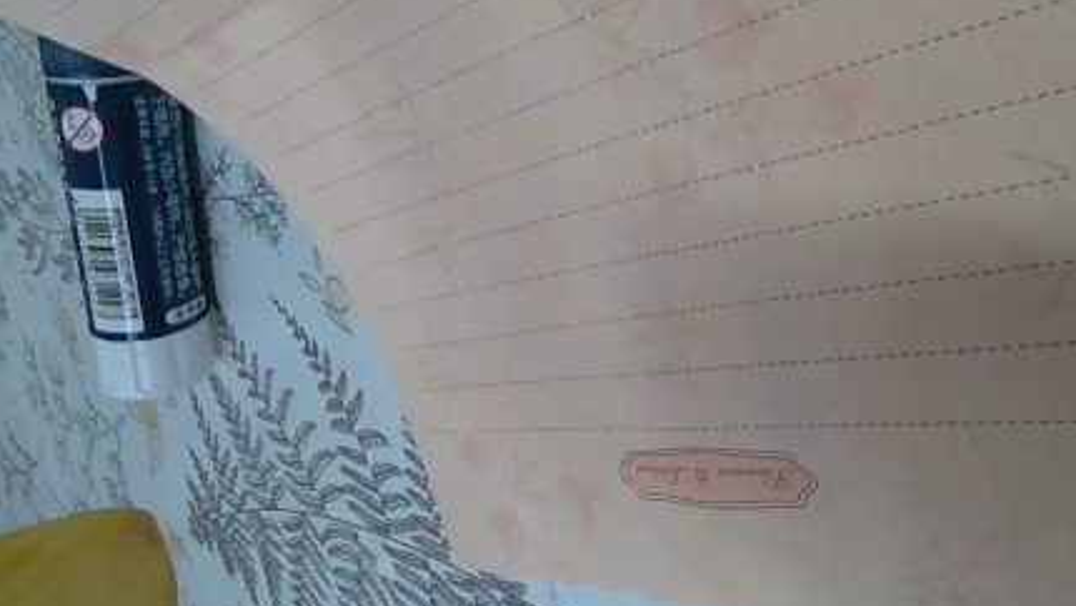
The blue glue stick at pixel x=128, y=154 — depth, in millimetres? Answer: About 202 mm
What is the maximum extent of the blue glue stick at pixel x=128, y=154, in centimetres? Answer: About 7.3 cm
